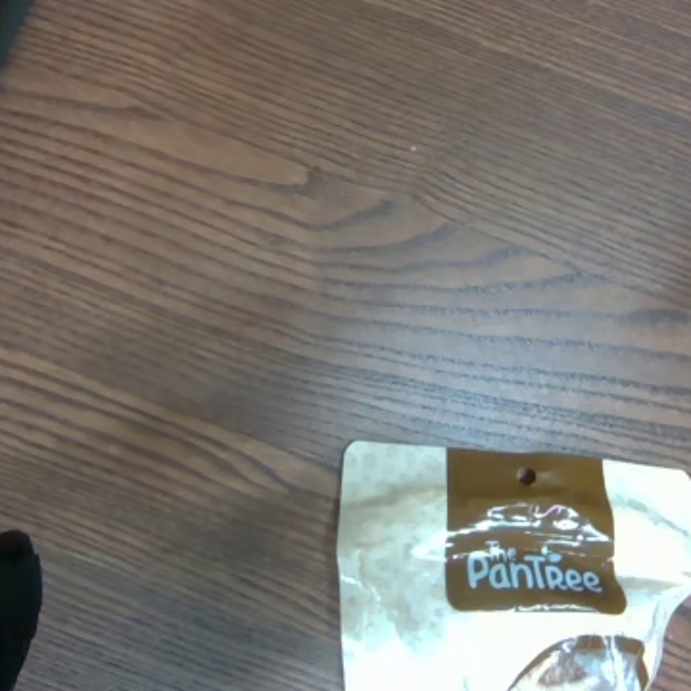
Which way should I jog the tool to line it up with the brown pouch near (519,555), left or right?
right
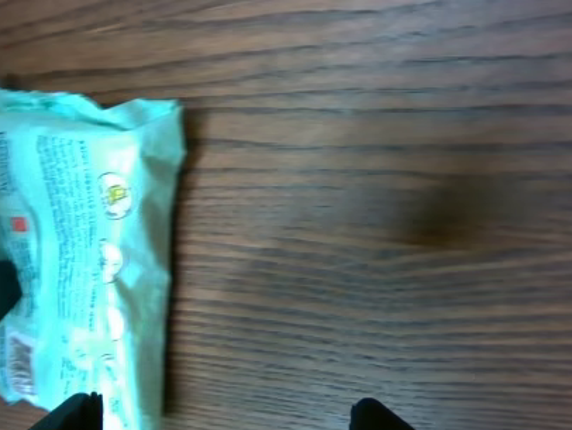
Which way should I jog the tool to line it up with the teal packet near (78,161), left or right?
left
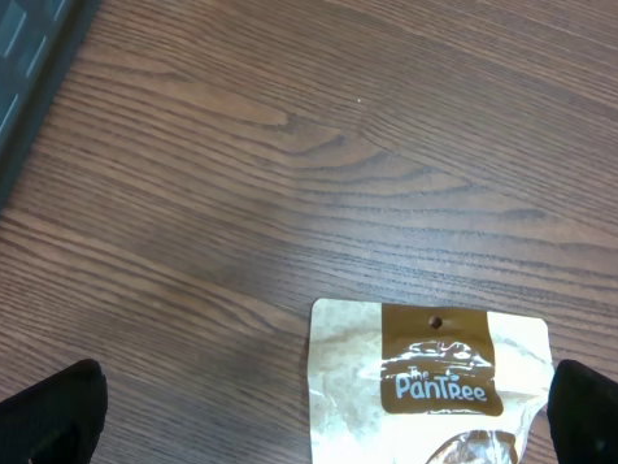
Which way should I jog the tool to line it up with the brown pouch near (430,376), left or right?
right
